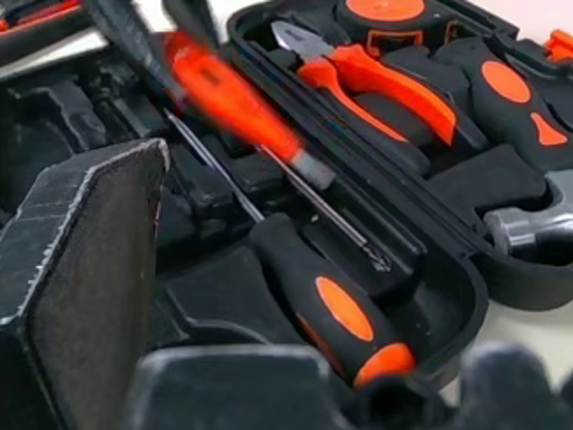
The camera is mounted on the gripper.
Query: Taking 20cm as the threshold, is the spot at x=214, y=309 beyond it from the camera?
Result: yes
Query: At what distance from the camera does the spot at x=62, y=90 appear in cm?
Result: 34cm
Query: Estimate the distance between the camera and the spot at x=48, y=73. Measure in cm.
Result: 34cm
Query: Not the pixel distance, the real one: how far is the spot at x=214, y=309 from the spot at x=561, y=161 in cm?
Result: 16cm
Query: Which is nearer in depth, the spot at x=14, y=120 or the spot at x=528, y=370?
Result: the spot at x=528, y=370
